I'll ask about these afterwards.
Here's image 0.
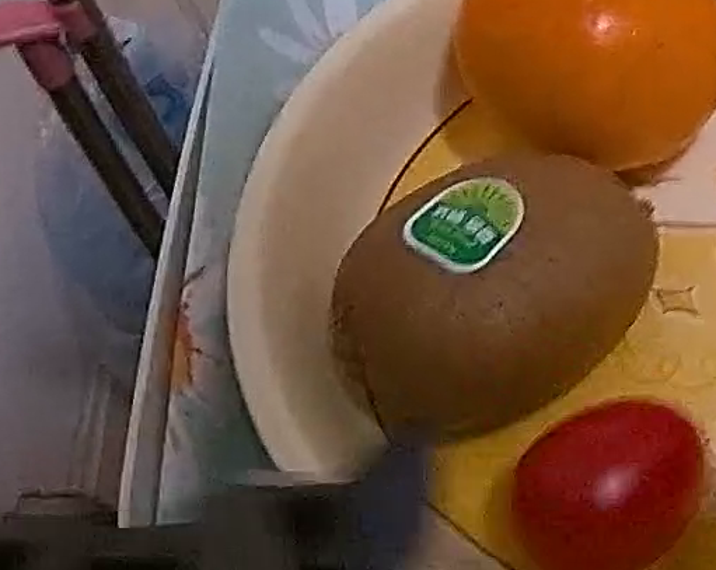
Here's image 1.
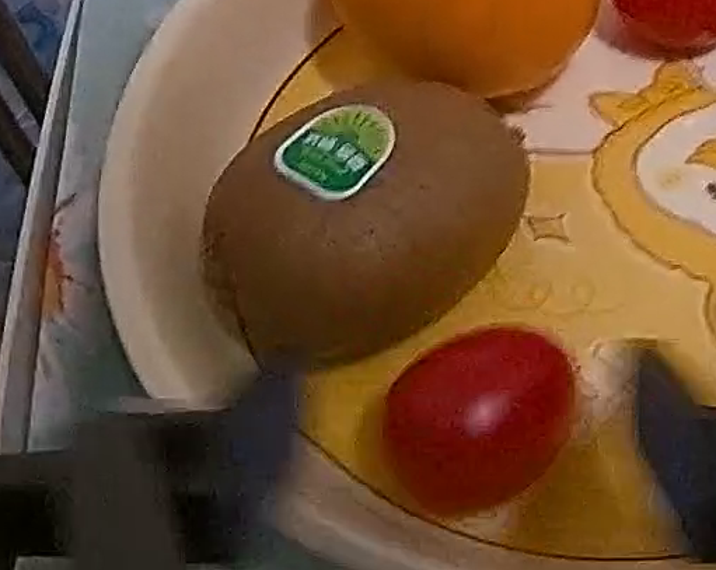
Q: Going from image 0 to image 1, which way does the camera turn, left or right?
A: right
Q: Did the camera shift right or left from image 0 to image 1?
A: right
